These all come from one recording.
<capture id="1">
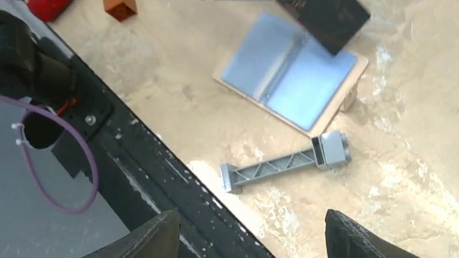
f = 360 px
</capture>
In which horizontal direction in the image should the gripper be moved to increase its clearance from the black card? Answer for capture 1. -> Left.
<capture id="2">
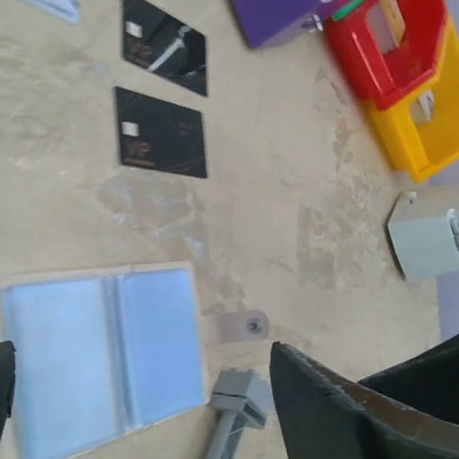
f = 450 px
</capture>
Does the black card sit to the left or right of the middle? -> Left.
